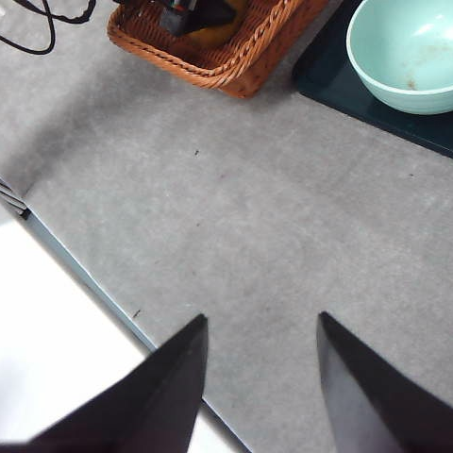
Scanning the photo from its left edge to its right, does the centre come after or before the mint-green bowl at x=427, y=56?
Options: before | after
before

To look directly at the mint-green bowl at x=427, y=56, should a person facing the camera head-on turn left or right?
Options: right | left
left

